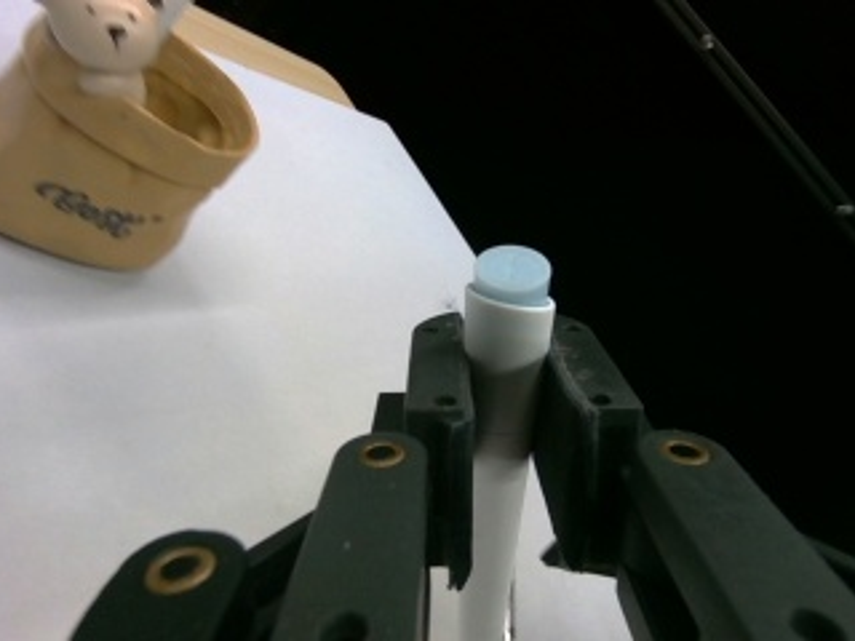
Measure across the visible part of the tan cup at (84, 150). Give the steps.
Physical size ≈ 9.8 cm
Opposite edges: (14, 236), (177, 38)
Size in pixels = sqrt((177 - 14)^2 + (236 - 38)^2) = 256 px
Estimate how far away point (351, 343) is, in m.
0.338
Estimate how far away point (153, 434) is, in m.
0.211
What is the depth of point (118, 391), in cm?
21.0
